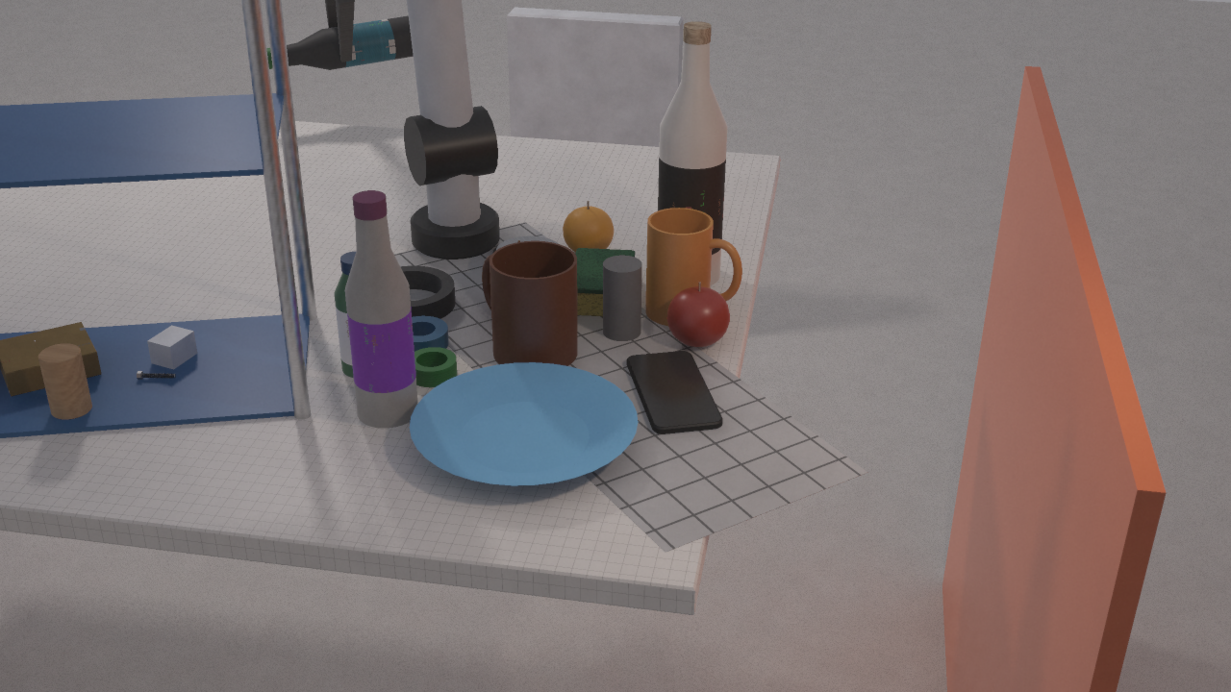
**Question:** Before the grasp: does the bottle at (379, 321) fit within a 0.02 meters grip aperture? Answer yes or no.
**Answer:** No

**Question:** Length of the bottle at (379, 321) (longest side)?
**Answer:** 0.24 meters

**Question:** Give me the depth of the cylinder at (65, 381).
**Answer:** 1.31 meters

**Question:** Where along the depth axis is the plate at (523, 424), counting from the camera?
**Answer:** 1.33 meters

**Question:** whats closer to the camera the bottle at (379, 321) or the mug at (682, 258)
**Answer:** The bottle

